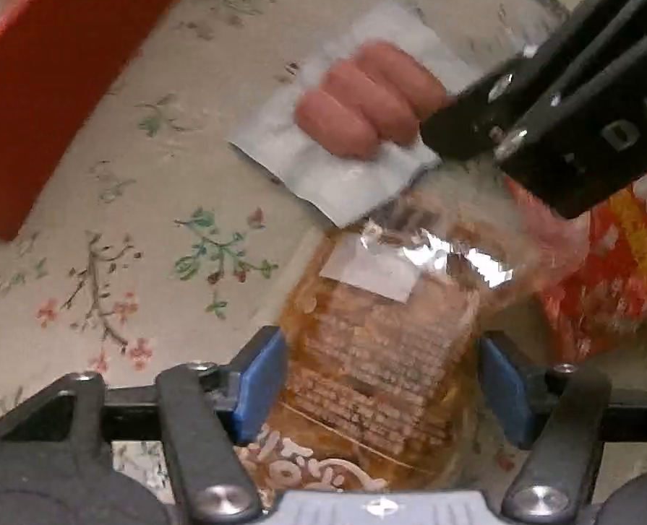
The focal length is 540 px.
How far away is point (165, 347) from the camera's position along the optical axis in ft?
0.592

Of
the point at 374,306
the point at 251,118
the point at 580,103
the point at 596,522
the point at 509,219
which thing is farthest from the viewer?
the point at 251,118

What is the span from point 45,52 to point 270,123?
97mm

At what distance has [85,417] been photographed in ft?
0.268

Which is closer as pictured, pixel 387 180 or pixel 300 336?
pixel 300 336

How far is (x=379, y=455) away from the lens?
0.131 meters

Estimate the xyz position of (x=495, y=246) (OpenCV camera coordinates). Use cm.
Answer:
(4.9, -0.4, 14.9)

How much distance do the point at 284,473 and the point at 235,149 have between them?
0.404 feet

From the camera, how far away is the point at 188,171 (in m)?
0.203

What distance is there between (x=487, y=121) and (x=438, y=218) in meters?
0.034

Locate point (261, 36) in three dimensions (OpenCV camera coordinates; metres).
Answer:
(-0.029, -0.100, 0.224)

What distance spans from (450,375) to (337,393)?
0.097 ft

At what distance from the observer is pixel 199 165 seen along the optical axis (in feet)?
0.668

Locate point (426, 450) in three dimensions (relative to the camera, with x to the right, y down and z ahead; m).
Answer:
(0.026, 0.050, 0.133)

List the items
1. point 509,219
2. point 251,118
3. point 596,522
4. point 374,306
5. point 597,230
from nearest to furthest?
point 596,522 < point 374,306 < point 597,230 < point 509,219 < point 251,118

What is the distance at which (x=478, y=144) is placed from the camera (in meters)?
0.142

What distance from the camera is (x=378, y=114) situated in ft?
0.620

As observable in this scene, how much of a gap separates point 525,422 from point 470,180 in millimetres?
121

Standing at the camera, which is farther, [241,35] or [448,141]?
[241,35]

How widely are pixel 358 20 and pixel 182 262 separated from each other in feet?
0.427

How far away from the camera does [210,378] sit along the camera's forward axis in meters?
0.101

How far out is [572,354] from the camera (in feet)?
0.535

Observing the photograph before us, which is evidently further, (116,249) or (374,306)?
(116,249)
